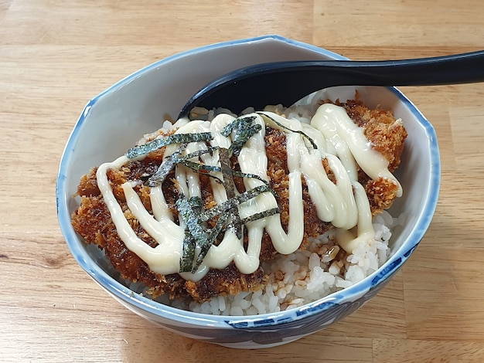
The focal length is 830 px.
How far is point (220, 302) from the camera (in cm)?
34.6
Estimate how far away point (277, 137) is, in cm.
36.5
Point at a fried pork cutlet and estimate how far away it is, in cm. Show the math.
Position in the image: (278, 178)
Endpoints: (86, 241), (399, 155)
Size in pixels = sqrt((399 - 86)**2 + (241 - 155)**2) = 325 px
Physical size ~ 13.5 cm
Distance = focal length * physical size / size in pixels = 830 * 13.5 / 325 = 34.5 cm
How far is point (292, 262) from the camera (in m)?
0.36
